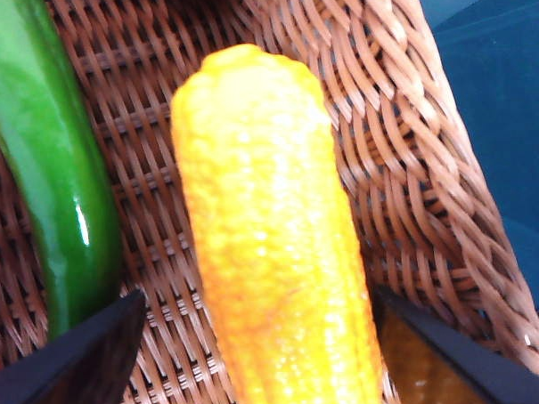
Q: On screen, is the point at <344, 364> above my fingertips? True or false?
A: False.
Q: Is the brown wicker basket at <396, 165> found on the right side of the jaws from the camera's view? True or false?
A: True.
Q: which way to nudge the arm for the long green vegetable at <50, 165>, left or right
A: left
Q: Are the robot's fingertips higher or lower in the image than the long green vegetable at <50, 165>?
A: Lower.
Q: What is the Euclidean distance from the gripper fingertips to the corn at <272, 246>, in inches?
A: 1.3
